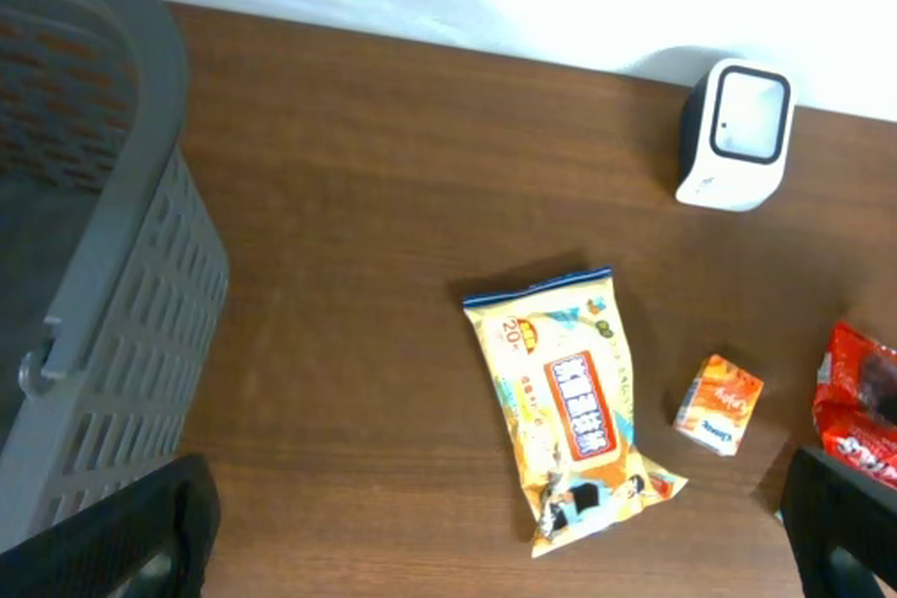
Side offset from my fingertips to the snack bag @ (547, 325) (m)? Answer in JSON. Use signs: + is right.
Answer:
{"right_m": 0.036}
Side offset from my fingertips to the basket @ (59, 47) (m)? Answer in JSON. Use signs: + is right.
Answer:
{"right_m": -0.232}
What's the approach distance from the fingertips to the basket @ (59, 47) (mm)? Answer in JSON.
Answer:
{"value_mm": 247}
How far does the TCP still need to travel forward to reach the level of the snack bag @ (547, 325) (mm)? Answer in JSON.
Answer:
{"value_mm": 361}
